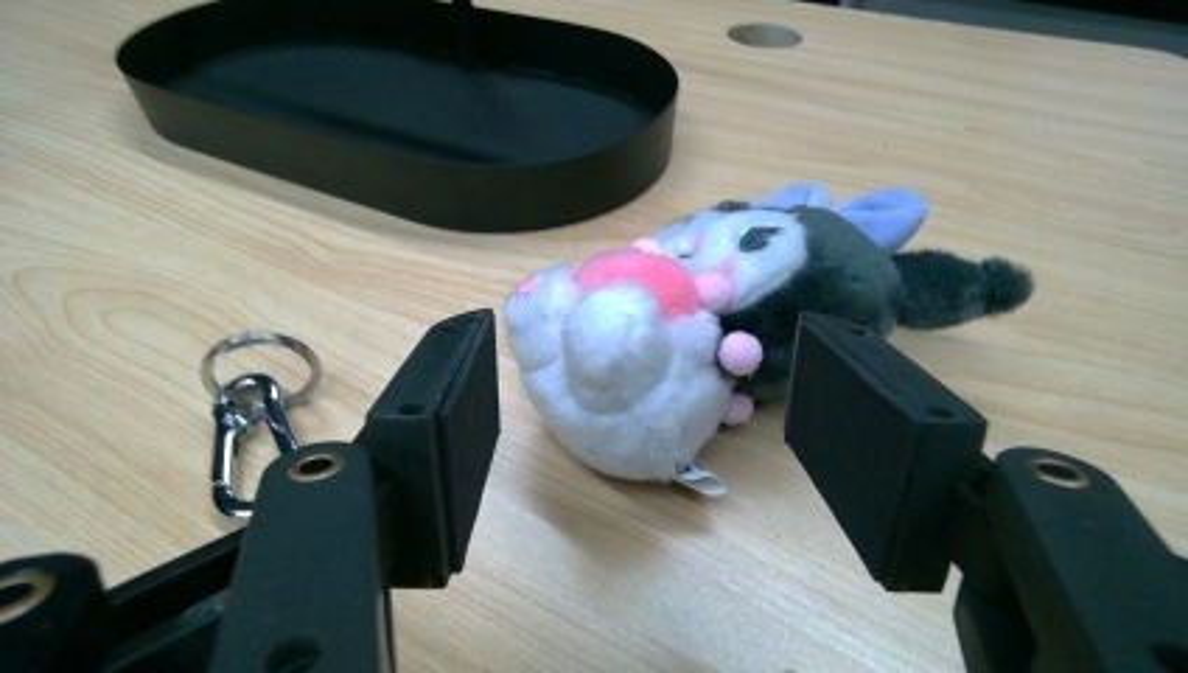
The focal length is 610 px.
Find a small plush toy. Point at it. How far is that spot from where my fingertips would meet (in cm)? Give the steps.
Where the fingertips would meet: pixel (641, 371), depth ≈ 11.2 cm
Small plush toy: pixel (631, 365), depth ≈ 13.4 cm
Forward = object depth − fingertip depth = 13.4 − 11.2 = 2.2 cm
Right of the fingertips ≈ 0.0 cm
Down from the fingertips ≈ 0.0 cm
Total distance = √(forward² + right² + down²) = √(2.2² + 0.0² + 0.0²) = 2.2 cm
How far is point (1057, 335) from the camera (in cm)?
20.1
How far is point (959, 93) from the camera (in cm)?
33.9
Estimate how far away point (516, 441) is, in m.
0.170
